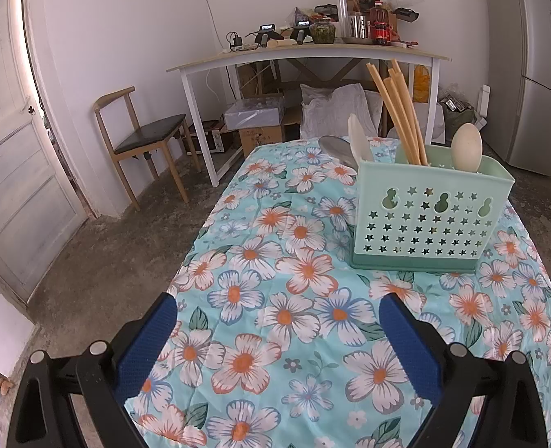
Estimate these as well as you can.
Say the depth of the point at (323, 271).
about 27.9 centimeters
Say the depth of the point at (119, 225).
about 127.8 centimeters
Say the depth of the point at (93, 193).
about 125.6 centimeters
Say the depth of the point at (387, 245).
about 26.5 centimeters
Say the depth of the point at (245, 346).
about 22.9 centimeters
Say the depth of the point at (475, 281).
about 23.9 centimeters
